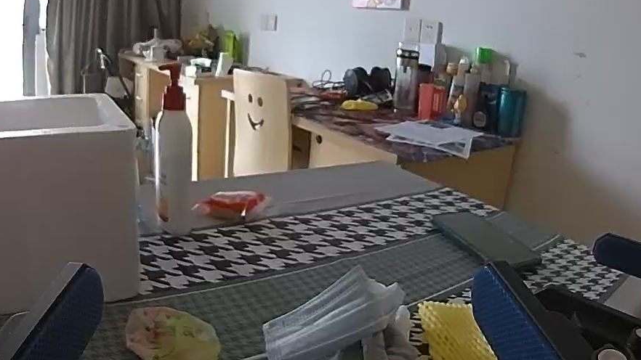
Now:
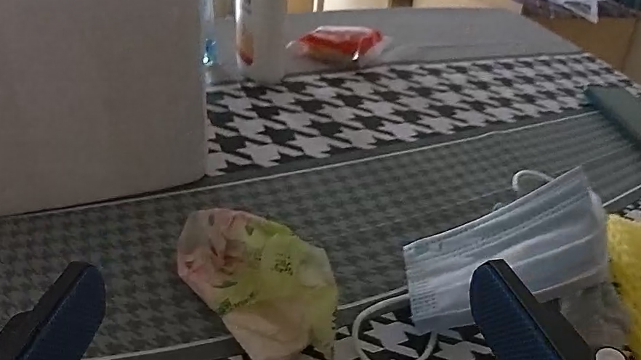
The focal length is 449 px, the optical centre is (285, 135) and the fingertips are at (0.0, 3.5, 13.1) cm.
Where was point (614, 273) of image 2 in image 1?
[422, 335]
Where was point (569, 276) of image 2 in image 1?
[358, 327]
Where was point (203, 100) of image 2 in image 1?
[137, 245]
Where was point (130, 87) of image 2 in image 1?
[93, 233]
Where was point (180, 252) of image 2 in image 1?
[127, 333]
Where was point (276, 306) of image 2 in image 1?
[184, 355]
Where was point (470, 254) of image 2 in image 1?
[300, 324]
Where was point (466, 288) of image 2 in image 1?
[298, 341]
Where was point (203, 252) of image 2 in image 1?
[140, 332]
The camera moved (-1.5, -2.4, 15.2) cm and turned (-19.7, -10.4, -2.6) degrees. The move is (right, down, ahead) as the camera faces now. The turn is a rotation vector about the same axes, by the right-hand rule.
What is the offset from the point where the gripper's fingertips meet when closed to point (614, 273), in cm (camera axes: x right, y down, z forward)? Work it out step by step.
In image 1: (422, 335)
Lens distortion: too large to triangulate
Estimated depth ~ 20.0 cm
Right of the camera ~ 19.1 cm
Down from the camera ~ 8.1 cm
From the fingertips = (right, down, depth) - fingertips = (19.1, 8.1, 20.0) - (0.0, 3.5, 13.1) = (19.1, 4.6, 6.9) cm
Is that point where the fingertips would close? no
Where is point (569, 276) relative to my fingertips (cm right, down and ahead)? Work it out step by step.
In image 1: (358, 327)
Lens distortion: too large to triangulate
Estimated depth ~ 14.8 cm
Right of the camera ~ 11.4 cm
Down from the camera ~ 5.7 cm
From the fingertips = (right, down, depth) - fingertips = (11.4, 5.7, 14.8) - (0.0, 3.5, 13.1) = (11.4, 2.2, 1.7) cm
Is that point where the fingertips would close? no
